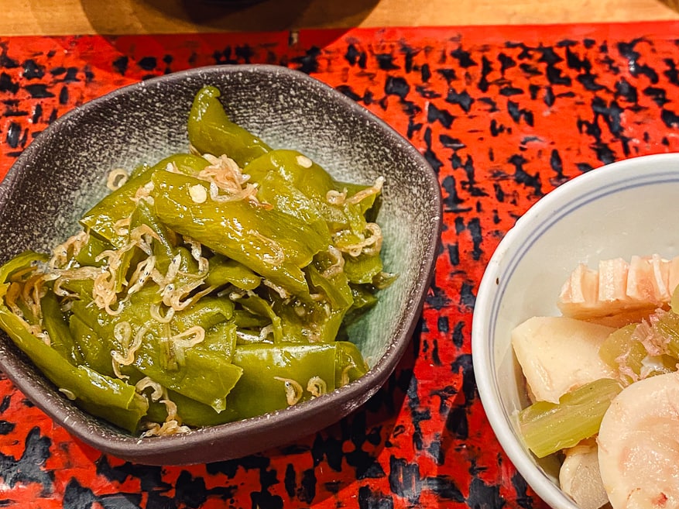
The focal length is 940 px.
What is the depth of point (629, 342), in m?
0.230
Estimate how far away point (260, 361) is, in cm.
25.1
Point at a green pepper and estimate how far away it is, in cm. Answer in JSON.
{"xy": [236, 231], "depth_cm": 25.3}
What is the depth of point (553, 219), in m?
0.249
